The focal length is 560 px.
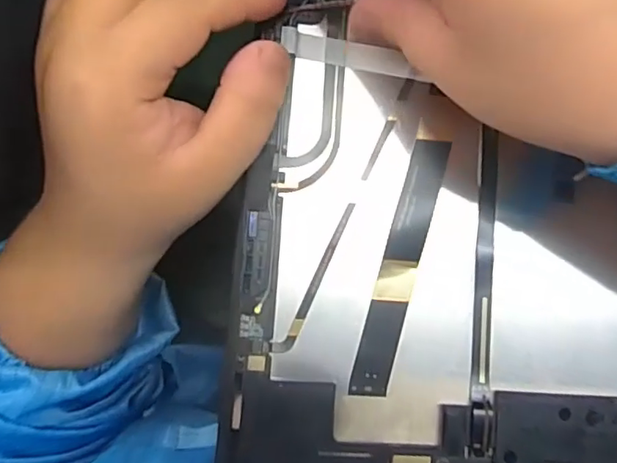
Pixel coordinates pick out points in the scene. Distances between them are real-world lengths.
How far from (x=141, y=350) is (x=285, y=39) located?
0.158 meters

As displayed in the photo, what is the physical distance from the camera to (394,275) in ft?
0.661

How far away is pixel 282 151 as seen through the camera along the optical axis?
20.2 cm

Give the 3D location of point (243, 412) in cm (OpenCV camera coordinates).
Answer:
(-2.1, 6.1, 19.6)

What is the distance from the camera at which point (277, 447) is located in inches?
7.65

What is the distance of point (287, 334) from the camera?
0.199m

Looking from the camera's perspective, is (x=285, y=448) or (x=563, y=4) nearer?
(x=563, y=4)

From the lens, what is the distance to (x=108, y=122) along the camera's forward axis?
0.175 metres

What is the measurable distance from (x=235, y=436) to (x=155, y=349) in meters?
0.095

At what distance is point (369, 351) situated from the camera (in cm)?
19.9

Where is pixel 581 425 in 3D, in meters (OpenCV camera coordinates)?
(0.097, 0.069, 0.196)

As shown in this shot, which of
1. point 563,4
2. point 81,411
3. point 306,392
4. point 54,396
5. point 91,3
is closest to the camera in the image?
point 563,4

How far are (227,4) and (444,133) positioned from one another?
8.8cm

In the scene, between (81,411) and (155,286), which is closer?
(81,411)

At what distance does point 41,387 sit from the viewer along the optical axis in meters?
0.238

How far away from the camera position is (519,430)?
0.196 meters

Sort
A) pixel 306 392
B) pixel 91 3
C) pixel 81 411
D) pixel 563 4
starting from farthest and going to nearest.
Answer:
pixel 81 411, pixel 306 392, pixel 91 3, pixel 563 4

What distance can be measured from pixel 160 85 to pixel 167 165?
0.025 meters

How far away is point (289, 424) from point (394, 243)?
0.071 metres

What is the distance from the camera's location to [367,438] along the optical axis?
0.196 m

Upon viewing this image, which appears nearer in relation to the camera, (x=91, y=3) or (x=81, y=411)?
(x=91, y=3)

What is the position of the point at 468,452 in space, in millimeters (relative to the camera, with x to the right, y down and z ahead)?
(56, 76, 196)
